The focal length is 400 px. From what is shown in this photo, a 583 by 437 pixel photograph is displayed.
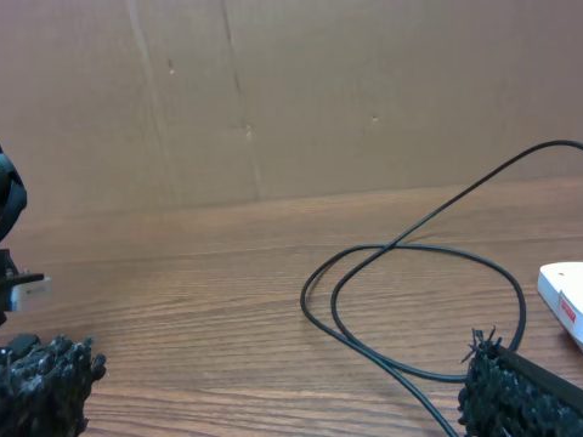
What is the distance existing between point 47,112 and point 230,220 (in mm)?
363

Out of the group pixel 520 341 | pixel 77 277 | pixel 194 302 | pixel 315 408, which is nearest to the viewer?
pixel 315 408

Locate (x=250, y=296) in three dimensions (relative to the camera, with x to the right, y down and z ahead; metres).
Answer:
(-0.044, 0.085, 0.426)

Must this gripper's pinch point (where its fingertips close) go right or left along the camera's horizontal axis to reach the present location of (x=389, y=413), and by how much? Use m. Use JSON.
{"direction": "right", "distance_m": 0.072}

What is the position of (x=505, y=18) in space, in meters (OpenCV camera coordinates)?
(0.275, -0.257, 0.507)

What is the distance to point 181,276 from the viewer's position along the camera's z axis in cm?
48.3

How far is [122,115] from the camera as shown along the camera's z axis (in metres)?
0.63

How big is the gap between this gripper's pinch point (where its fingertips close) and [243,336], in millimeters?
290

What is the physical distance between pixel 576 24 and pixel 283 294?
1.632 feet

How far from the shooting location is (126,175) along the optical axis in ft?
2.21

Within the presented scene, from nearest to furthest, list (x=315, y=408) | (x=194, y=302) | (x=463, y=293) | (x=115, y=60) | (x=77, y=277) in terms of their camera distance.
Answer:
(x=315, y=408)
(x=463, y=293)
(x=194, y=302)
(x=77, y=277)
(x=115, y=60)

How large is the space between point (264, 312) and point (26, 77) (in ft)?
1.85

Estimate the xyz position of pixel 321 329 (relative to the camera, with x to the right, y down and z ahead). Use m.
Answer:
(0.027, 0.103, 0.366)

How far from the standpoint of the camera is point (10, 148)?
0.68 m

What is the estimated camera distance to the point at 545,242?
434 mm

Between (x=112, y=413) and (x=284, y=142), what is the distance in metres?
0.43

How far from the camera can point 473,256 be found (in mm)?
425

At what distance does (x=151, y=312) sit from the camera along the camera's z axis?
1.393ft

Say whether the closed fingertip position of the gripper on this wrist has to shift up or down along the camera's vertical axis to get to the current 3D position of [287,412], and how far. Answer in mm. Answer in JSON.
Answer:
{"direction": "down", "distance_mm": 109}

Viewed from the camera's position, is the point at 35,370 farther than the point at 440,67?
No

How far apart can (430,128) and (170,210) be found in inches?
17.37

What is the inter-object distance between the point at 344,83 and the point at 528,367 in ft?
1.76

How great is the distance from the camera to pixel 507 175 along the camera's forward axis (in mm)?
586

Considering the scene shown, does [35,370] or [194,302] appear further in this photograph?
[194,302]

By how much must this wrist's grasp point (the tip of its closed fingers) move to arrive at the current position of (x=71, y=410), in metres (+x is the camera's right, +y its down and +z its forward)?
(-0.046, 0.008, -0.010)

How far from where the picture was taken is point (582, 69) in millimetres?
520
